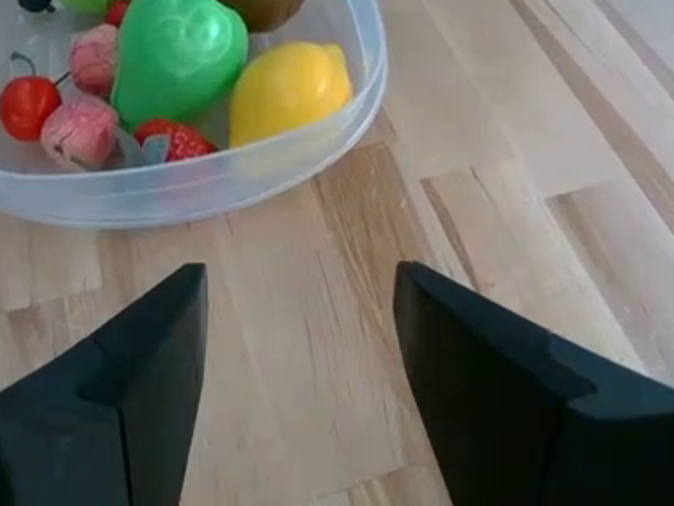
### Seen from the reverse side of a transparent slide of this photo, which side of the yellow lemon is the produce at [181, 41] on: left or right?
right

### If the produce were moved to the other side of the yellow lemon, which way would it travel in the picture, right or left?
right

